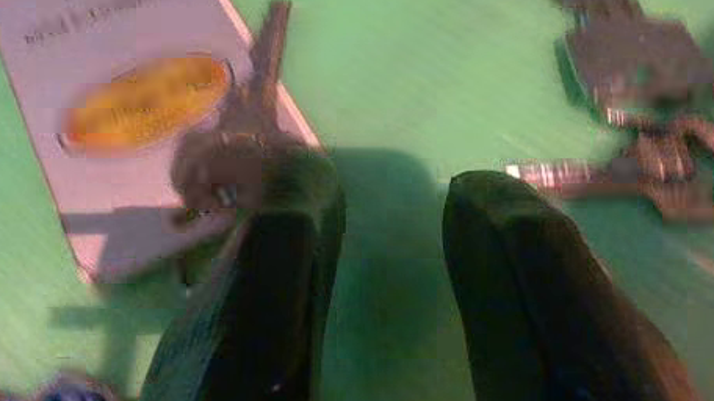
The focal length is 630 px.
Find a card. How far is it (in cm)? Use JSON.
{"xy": [122, 43], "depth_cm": 13.9}
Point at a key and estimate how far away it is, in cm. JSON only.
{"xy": [630, 58], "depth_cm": 12.8}
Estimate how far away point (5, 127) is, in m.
0.130
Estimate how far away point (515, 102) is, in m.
0.128
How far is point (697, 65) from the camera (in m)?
0.128
